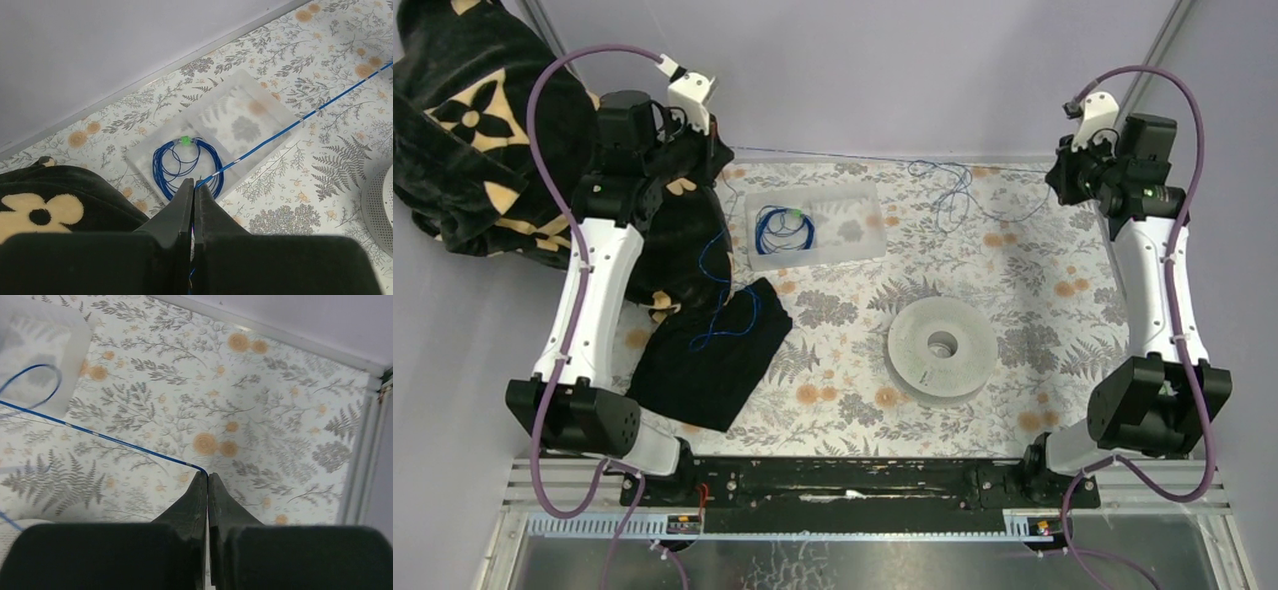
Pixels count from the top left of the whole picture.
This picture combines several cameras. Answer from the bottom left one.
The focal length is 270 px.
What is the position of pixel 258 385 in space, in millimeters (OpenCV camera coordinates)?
(112, -102, 472)

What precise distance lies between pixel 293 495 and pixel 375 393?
0.856ft

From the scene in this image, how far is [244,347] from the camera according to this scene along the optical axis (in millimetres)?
489

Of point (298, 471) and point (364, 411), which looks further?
point (364, 411)

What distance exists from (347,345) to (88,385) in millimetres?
477

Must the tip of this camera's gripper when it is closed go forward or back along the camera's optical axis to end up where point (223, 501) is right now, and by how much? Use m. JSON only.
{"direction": "back", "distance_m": 0.051}

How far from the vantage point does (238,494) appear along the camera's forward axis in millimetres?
429

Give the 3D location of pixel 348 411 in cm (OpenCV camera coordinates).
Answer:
(27.6, -5.6, 46.4)

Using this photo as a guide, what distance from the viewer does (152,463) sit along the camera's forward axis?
1.439 feet

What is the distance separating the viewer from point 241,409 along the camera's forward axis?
1.514 feet

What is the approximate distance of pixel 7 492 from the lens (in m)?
0.425

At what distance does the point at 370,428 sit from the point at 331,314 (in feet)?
0.695

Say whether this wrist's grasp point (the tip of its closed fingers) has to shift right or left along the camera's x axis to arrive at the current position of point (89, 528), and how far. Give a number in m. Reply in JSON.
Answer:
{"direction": "left", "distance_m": 0.021}

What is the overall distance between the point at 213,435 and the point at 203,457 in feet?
0.138

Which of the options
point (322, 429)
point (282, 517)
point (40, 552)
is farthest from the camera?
point (322, 429)

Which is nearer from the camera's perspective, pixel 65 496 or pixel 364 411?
pixel 65 496

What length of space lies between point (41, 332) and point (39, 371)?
0.074 metres

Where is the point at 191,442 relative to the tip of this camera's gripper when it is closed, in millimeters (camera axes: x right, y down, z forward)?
(-15, -19, 298)

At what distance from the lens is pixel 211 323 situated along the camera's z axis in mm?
499

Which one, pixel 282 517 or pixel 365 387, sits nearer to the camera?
pixel 282 517

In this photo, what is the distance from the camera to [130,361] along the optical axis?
47.9 centimetres

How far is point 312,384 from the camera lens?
47.5cm

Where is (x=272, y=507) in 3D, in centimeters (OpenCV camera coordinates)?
(12.4, 10.5, 42.5)

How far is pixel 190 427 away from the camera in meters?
0.453

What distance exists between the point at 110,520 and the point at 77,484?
78mm

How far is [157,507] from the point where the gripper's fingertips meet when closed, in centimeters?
29.4

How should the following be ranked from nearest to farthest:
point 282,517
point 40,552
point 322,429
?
point 40,552 → point 282,517 → point 322,429
